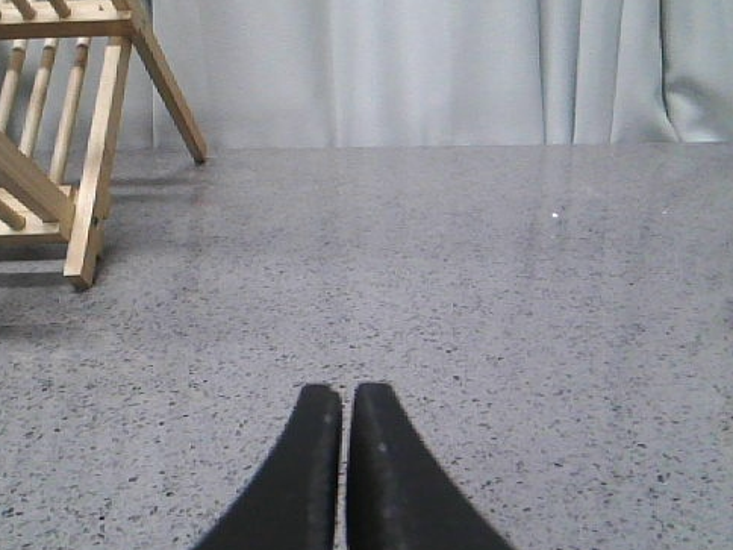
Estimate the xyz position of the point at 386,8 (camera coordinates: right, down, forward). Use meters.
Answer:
(0.019, -0.242, 0.664)

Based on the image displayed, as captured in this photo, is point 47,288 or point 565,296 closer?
point 565,296

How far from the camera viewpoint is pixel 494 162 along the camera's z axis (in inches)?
25.05

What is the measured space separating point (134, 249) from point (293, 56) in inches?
11.17

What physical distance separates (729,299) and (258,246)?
26.8cm

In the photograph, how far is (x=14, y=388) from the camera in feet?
1.076

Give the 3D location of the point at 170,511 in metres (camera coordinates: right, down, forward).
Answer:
(-0.066, 0.078, 0.255)

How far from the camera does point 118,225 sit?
52.0 cm

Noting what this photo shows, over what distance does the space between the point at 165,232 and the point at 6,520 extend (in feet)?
0.890

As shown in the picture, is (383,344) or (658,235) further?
(658,235)

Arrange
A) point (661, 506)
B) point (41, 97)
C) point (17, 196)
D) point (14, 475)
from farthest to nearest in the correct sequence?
point (41, 97), point (17, 196), point (14, 475), point (661, 506)

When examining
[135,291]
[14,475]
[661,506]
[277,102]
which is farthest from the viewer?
[277,102]

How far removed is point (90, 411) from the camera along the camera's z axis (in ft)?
1.019

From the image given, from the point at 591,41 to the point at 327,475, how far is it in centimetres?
63.3

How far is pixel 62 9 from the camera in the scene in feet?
1.486

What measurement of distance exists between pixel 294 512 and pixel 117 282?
0.372 m

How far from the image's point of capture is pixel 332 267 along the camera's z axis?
439 millimetres

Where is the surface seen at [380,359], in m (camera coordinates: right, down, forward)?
(0.006, 0.038, 0.340)

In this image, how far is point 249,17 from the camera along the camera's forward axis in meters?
0.662

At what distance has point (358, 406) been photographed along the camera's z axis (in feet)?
0.348

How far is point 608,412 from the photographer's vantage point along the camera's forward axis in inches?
11.71

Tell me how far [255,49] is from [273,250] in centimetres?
28.6

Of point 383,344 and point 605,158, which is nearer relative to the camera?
point 383,344
